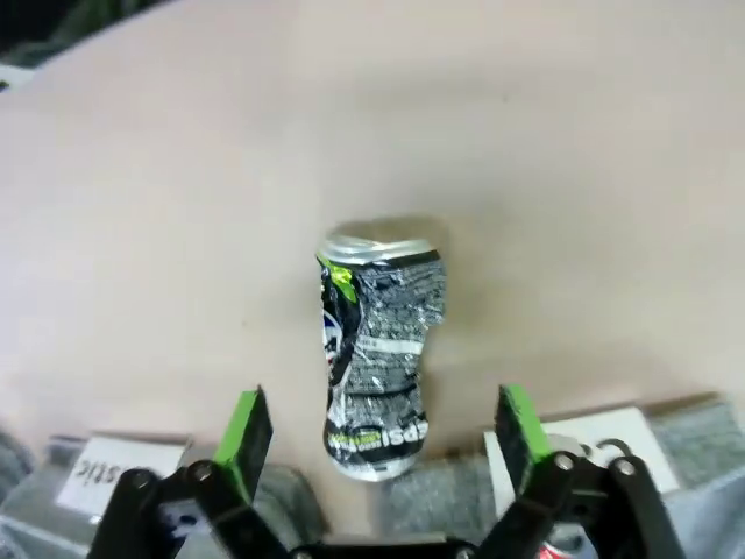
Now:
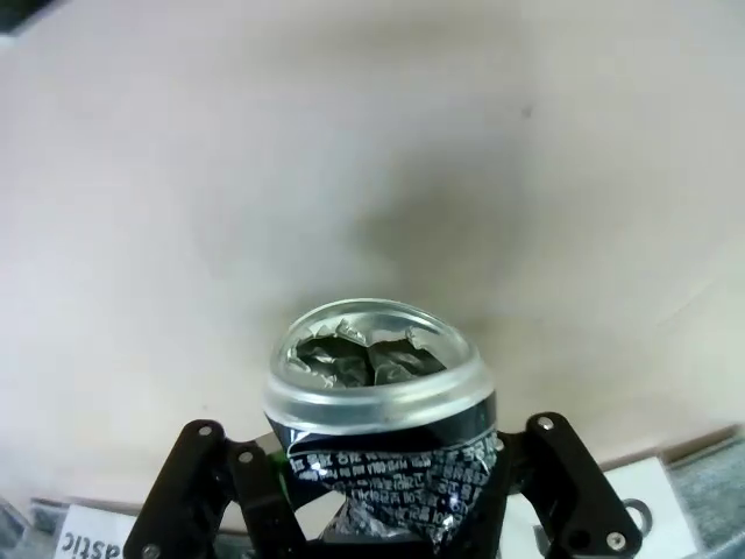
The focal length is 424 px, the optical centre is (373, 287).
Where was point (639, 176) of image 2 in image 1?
[604, 145]
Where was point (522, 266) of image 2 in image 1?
[509, 209]
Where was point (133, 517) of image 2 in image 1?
[152, 445]
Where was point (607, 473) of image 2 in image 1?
[591, 418]
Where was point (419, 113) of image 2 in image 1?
[433, 89]
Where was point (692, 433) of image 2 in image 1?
[671, 391]
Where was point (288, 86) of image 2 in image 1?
[339, 65]
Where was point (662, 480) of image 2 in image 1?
[642, 427]
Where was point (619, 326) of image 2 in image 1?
[594, 270]
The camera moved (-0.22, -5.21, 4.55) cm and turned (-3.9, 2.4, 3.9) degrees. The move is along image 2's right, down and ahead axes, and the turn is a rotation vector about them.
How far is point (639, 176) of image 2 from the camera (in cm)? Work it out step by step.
In image 1: (604, 145)
Lens distortion: too large to triangulate
Depth by eye ≈ 15.3 cm
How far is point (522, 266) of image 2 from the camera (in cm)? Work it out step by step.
In image 1: (509, 209)
Lens distortion: small
With the camera's turn undone = (509, 209) rotated by (3.9, -2.4, -3.9) degrees = (485, 171)
Parallax in y = 171 - 266 = -95 px
Pixels from centre = 171 - 287 = -116 px
Depth = (focal length · move down - pixels from centre · move ahead) / parallax = (424 · (-5.21) - (-116) · 4.55) / (-95) = (-2209.04 - (-527.8)) / (-95) = -1681.24 / (-95) = 17.7 cm
